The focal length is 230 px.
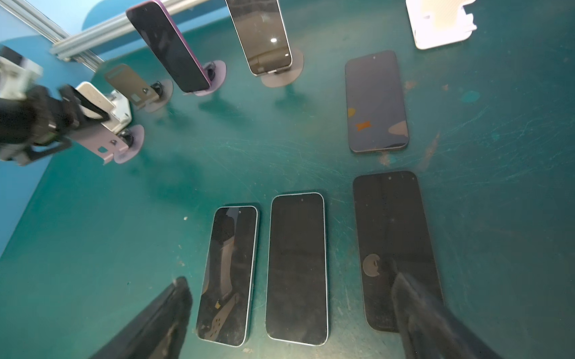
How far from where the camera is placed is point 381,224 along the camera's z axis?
0.25m

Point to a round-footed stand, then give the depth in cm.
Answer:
(218, 74), 44.8 cm

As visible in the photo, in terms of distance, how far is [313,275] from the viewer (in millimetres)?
260

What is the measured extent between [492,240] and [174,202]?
0.41 meters

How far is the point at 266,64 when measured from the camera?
0.34m

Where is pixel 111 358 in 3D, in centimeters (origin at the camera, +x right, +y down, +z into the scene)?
(-4.5, 4.2, 6.2)

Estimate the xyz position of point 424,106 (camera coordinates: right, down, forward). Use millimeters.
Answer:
(173, -87, 278)

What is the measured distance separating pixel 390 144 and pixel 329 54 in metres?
0.19

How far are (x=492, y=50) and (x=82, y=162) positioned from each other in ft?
2.56

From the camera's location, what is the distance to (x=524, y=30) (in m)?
0.26

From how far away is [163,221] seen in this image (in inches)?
14.63

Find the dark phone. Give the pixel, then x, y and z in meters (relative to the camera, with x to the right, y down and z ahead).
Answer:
[395,217], at (0.116, 0.037, 0.246)

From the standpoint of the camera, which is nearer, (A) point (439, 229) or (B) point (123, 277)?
(A) point (439, 229)

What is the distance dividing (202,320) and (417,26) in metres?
0.47

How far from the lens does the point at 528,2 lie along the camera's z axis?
0.27 meters

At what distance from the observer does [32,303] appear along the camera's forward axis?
1.363ft

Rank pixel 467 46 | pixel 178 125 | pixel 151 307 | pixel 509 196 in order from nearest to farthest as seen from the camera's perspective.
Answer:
pixel 151 307 < pixel 509 196 < pixel 467 46 < pixel 178 125

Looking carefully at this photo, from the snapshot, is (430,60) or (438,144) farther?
(430,60)

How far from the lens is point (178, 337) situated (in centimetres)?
9.2
